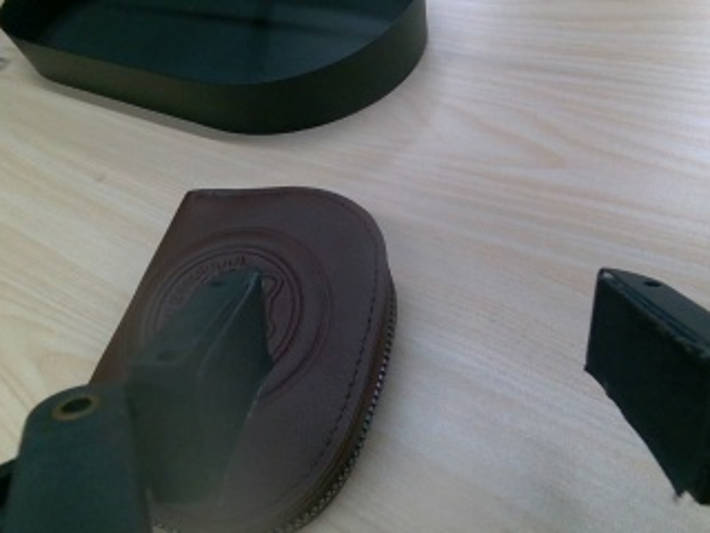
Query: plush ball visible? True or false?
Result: false
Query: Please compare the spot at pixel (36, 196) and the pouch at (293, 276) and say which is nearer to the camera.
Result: the pouch at (293, 276)
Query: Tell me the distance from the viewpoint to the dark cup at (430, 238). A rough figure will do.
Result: dark cup not found
